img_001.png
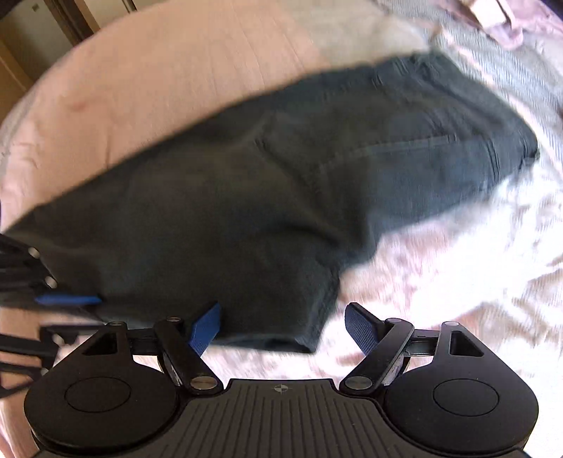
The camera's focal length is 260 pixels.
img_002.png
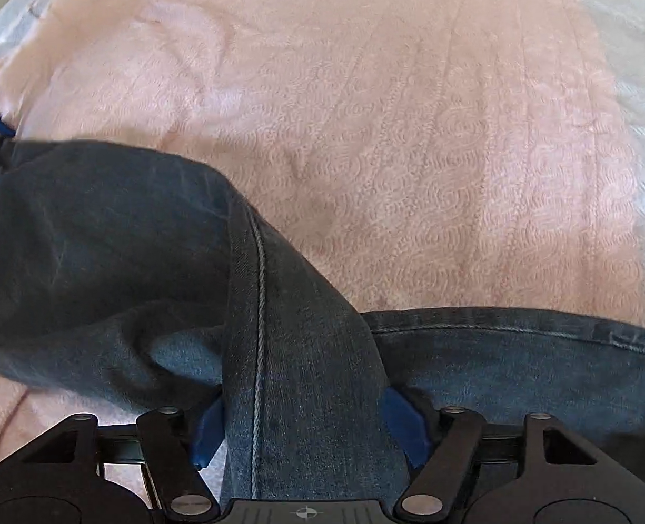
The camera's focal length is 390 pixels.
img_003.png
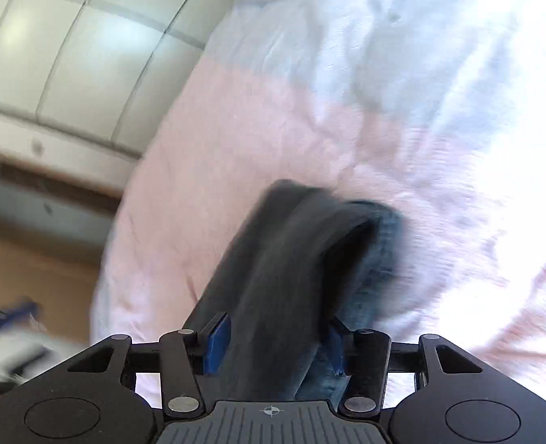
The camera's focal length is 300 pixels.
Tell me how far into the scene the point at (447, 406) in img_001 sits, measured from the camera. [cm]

4 centimeters

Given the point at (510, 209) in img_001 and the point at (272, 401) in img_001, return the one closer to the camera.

the point at (272, 401) in img_001

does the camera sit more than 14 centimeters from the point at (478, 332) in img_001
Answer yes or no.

yes

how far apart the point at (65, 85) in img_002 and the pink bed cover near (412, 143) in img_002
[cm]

36 centimeters

